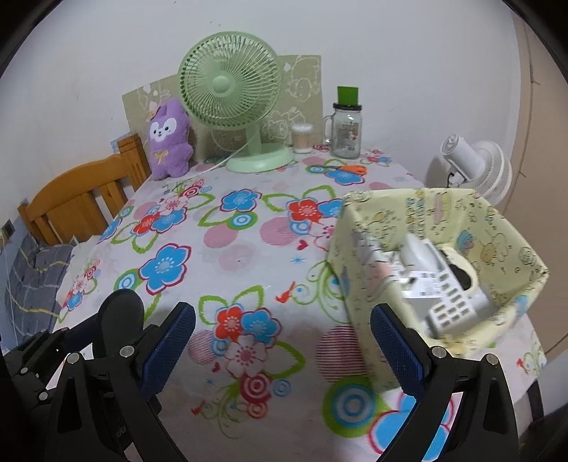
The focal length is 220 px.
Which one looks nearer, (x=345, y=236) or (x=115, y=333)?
(x=115, y=333)

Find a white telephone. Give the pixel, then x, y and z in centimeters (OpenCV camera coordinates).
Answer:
(451, 302), at (16.1, 5.6, 15.6)

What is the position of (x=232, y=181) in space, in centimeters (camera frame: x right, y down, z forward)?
(-10.6, -13.5, 45.0)

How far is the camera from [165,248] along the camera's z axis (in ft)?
0.99

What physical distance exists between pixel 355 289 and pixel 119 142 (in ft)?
2.35

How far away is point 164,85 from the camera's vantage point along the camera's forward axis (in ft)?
1.40

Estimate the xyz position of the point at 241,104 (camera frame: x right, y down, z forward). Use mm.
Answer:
(-74, -257, 342)

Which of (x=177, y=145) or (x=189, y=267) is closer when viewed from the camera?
(x=189, y=267)

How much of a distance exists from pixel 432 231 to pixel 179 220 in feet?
1.27

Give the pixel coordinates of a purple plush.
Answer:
(169, 140)

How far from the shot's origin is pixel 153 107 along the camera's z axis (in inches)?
18.38

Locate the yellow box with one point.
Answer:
(497, 227)

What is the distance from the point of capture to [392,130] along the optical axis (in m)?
0.58

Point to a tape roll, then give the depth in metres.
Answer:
[462, 270], 0.191 metres

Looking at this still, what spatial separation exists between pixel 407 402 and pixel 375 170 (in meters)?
0.45

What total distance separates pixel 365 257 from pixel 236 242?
19.6cm

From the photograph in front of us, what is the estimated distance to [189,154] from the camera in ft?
1.65

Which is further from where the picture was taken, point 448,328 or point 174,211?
point 174,211

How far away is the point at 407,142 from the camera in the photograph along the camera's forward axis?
1.988ft

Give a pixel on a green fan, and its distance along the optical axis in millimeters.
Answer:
(231, 85), 309 millimeters

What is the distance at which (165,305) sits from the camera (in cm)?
22.4

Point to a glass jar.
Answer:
(346, 132)

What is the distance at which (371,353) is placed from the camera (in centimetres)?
14.1
